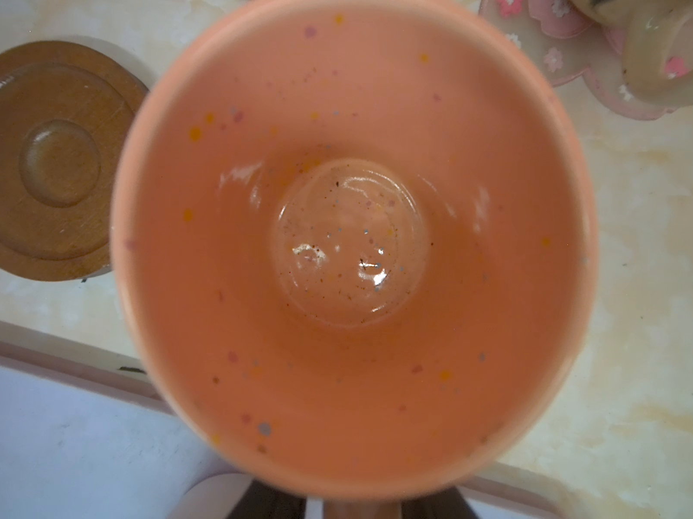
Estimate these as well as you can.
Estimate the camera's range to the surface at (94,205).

around 14.4cm

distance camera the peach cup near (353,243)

around 13.0cm

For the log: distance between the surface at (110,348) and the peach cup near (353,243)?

around 13.9cm

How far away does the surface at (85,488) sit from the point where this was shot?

around 15.7cm

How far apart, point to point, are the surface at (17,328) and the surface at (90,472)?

around 8.0cm

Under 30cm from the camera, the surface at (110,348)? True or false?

true

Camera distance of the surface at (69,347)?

around 15.6cm

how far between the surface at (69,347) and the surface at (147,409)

around 5.2cm

